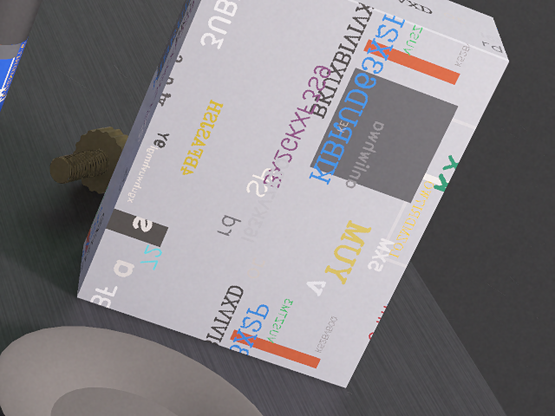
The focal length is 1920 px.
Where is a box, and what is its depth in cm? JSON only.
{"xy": [289, 171], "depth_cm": 99.2}
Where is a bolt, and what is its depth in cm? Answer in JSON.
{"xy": [91, 159], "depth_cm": 111.4}
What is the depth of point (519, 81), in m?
4.607
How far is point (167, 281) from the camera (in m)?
1.018
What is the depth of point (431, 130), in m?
0.984
